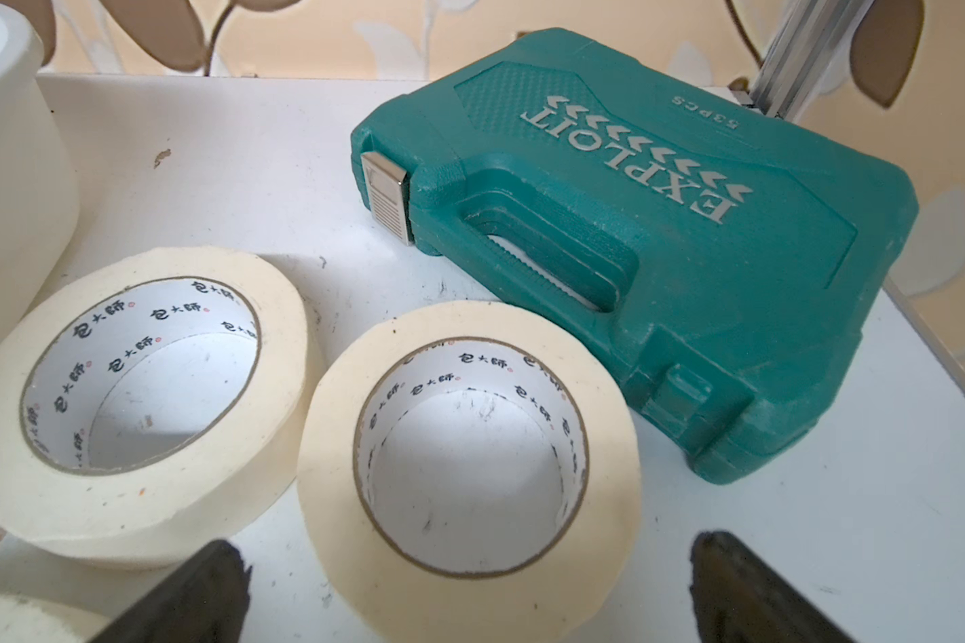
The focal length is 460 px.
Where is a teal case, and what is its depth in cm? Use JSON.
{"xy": [719, 226], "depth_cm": 20.4}
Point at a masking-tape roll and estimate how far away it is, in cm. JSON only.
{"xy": [131, 416], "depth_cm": 19.5}
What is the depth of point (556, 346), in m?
0.179
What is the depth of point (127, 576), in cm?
16.1
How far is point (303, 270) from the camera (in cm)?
24.9
